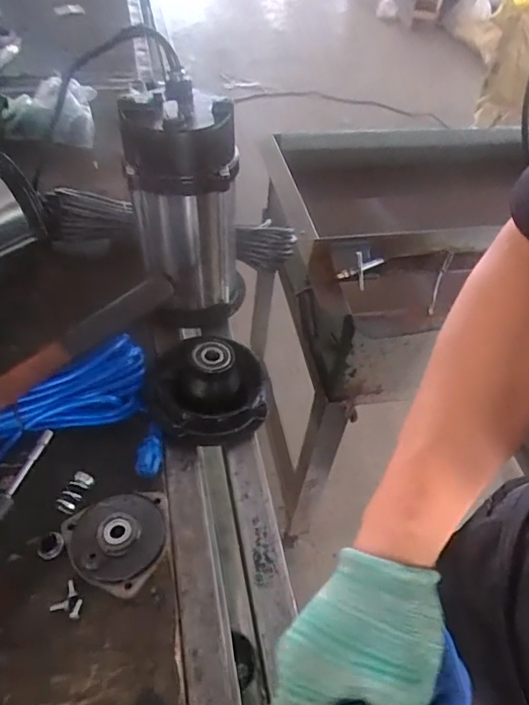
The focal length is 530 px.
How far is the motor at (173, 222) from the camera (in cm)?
61.7
